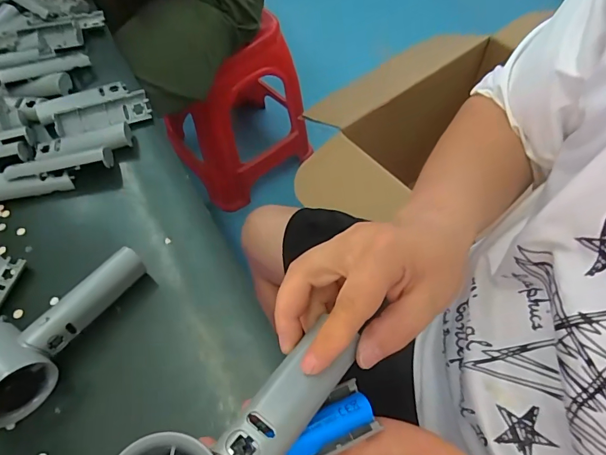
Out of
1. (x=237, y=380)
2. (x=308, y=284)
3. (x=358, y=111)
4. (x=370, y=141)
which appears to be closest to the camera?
(x=308, y=284)

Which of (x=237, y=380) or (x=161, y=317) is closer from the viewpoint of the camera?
(x=237, y=380)

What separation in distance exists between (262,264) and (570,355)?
502 mm

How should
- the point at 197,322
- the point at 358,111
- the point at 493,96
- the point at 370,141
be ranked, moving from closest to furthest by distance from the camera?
the point at 197,322, the point at 493,96, the point at 370,141, the point at 358,111

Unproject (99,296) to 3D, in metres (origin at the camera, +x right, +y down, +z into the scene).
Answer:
(-0.167, 0.056, 0.324)

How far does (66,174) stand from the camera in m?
0.420

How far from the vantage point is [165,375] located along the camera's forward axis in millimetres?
323

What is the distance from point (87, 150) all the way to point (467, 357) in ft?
1.389

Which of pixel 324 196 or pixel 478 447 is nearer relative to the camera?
pixel 478 447

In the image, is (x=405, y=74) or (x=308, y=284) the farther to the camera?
(x=405, y=74)

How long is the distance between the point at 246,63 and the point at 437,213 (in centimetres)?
89.5

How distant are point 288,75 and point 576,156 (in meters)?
1.024

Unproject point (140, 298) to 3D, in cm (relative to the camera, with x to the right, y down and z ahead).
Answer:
(-14.6, 6.4, 35.6)

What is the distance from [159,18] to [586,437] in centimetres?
94.9

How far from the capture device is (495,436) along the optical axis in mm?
307

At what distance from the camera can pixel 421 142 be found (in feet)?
3.324

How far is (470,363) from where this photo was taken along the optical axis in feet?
1.080

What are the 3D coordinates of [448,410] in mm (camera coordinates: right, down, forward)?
(123, 157, 357)

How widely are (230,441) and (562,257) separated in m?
0.244

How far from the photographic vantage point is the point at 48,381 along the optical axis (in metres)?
0.296

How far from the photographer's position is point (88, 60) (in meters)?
0.526

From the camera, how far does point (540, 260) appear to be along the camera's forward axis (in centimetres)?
30.4

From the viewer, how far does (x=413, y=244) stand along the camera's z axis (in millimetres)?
252
